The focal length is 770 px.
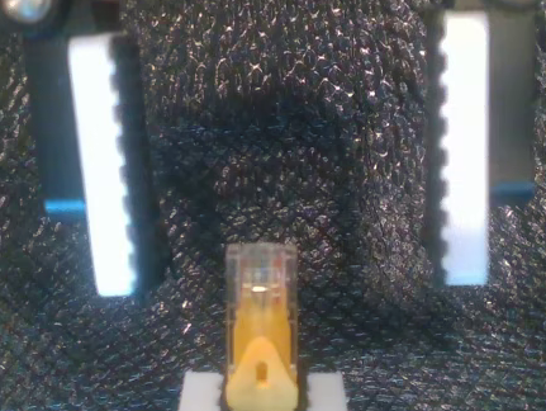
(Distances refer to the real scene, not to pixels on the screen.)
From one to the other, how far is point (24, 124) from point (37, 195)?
0.142ft

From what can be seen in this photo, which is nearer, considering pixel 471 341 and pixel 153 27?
pixel 471 341

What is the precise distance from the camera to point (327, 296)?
1.337 ft

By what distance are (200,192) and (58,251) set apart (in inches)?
3.34

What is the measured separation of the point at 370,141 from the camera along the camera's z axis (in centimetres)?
42.6

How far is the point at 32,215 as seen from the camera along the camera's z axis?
0.433 metres

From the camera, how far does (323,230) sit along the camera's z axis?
0.416 metres

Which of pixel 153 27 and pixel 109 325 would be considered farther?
pixel 153 27

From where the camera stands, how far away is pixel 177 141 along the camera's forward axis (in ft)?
1.432

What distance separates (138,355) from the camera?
1.338 ft

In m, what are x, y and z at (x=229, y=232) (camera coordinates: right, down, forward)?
(-0.024, 0.015, 0.420)

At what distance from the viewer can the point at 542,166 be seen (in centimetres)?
41.5

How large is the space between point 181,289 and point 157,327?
0.024 metres

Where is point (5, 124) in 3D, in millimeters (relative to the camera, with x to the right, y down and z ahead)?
(-154, -46, 448)

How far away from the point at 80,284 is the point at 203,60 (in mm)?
145

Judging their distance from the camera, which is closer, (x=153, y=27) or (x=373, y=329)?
(x=373, y=329)

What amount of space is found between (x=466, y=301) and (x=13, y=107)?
277mm

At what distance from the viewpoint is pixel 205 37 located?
0.451 metres

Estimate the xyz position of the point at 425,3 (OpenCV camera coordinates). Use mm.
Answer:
(86, -114, 442)

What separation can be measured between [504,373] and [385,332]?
2.45 inches

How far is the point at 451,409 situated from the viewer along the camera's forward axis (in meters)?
0.389
